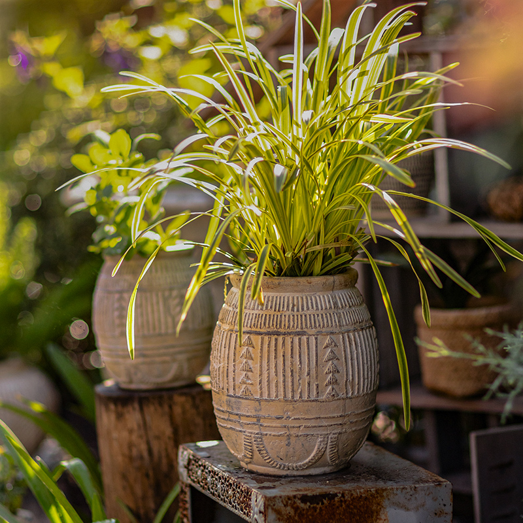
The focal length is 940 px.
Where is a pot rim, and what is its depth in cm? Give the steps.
Position in the image: (302, 283)
Edges: (233, 284), (357, 280)
Span in the image = sqrt((357 - 233)^2 + (284 - 280)^2) = 124 px
Actual span ≈ 15.5 cm
Depth = focal length * actual span / span in the image = 940 * 15.5 / 124 = 117.5 cm
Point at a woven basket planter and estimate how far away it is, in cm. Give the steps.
Position in the image: (457, 341)
Edges: (435, 391), (486, 306)
Span in the image = sqrt((486 - 435)^2 + (391 - 306)^2) = 99 px
Actual span ≈ 17.6 cm
Depth = focal length * actual span / span in the image = 940 * 17.6 / 99 = 167.1 cm
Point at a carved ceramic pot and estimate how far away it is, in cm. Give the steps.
Position in the image: (295, 375)
Edges: (281, 473), (310, 277)
Span in the image = sqrt((310 - 281)^2 + (473 - 277)^2) = 198 px
Actual span ≈ 24.5 cm
Depth = focal length * actual span / span in the image = 940 * 24.5 / 198 = 116.3 cm
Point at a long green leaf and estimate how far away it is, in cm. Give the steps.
Position in the image: (395, 337)
Edges: (361, 244), (409, 427)
Span in the image = sqrt((409 - 361)^2 + (427 - 244)^2) = 189 px
Actual span ≈ 23.0 cm
Depth = focal length * actual span / span in the image = 940 * 23.0 / 189 = 114.4 cm
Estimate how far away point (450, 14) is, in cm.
207.0
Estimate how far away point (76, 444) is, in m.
1.882
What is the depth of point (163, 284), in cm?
153.4
